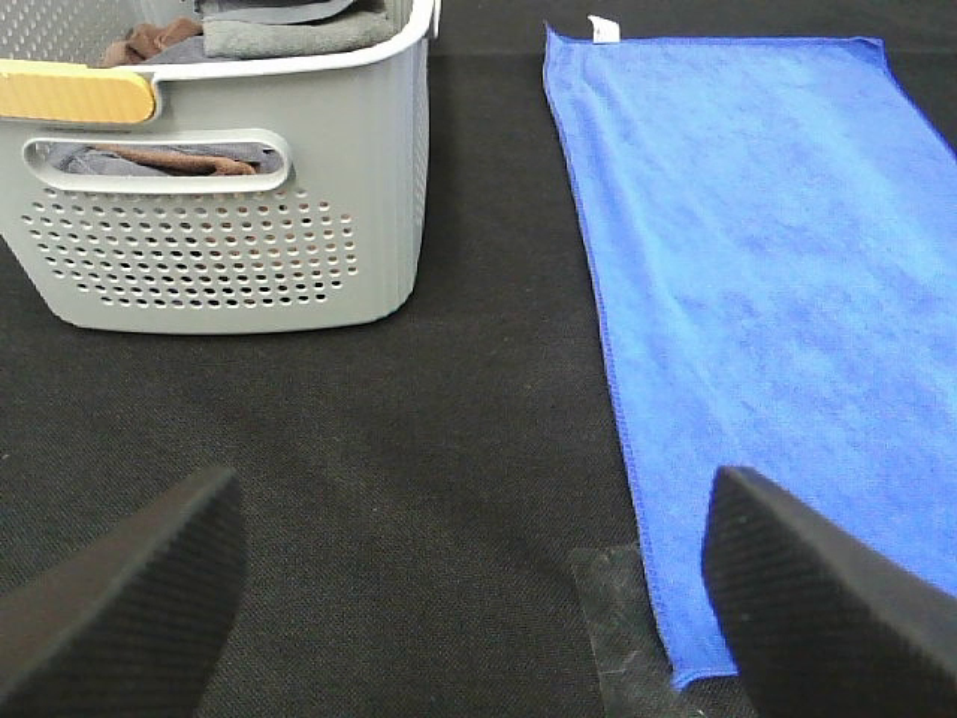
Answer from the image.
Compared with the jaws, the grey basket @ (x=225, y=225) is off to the left.
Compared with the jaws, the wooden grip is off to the left.
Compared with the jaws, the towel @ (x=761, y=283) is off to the right.
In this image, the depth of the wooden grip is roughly thirty-one centimetres.
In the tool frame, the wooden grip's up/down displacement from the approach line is five centimetres up.
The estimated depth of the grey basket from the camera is thirty-nine centimetres.
